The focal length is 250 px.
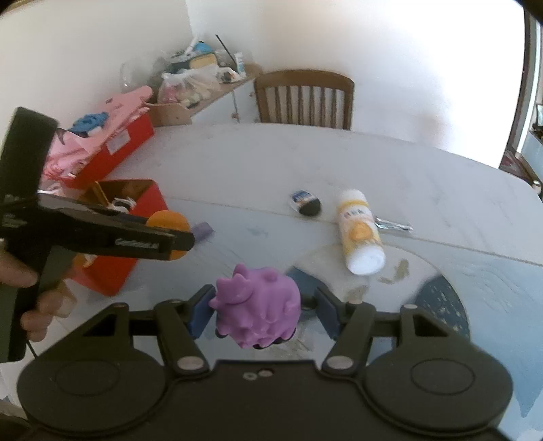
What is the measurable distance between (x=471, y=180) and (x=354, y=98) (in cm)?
81.7

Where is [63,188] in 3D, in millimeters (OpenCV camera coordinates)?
(-461, -99, 425)

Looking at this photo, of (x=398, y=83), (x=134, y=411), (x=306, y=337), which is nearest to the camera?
(x=134, y=411)

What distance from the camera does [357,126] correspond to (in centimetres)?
109.6

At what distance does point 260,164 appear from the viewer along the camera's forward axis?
46.3 centimetres

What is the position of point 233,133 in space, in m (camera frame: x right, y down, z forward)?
(-0.084, -0.240, 0.579)

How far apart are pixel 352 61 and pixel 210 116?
67.1 centimetres

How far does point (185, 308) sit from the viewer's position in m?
0.10

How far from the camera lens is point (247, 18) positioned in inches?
33.47

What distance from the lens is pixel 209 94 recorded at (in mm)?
764

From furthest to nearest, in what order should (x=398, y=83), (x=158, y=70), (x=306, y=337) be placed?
(x=398, y=83)
(x=158, y=70)
(x=306, y=337)

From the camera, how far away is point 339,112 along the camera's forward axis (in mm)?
996

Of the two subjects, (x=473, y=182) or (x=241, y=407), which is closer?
(x=241, y=407)

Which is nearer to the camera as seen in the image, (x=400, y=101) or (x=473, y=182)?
(x=473, y=182)

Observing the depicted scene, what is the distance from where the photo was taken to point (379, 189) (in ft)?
1.23

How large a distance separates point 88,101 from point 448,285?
1002mm

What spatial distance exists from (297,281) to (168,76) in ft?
2.34

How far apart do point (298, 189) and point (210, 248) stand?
6.57 inches

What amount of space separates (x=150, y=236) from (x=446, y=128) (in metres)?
1.29

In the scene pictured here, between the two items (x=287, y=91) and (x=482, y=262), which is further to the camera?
(x=287, y=91)

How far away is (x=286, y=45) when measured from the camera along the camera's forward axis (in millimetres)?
911

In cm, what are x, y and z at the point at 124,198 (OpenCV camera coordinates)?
(-27.1, -6.4, 42.1)

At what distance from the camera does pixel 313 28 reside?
81.1cm
